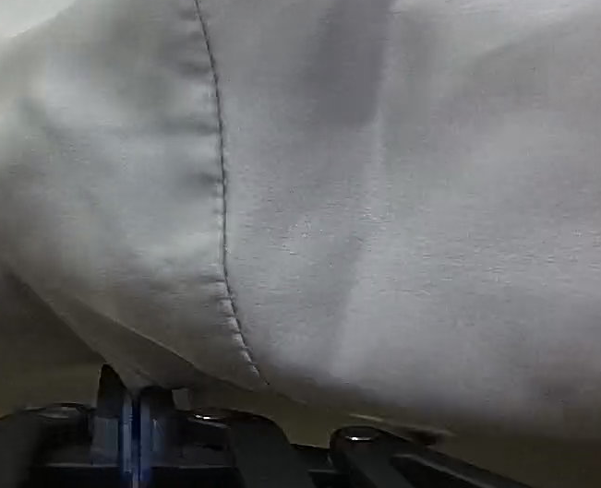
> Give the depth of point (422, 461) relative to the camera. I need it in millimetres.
approx. 94 millimetres
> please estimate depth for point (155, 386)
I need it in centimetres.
approx. 12.1 centimetres
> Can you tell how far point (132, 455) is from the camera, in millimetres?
approx. 98 millimetres
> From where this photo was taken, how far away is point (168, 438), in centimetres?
approx. 10.1 centimetres
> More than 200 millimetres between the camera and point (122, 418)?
no
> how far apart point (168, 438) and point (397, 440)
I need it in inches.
approx. 1.4 inches
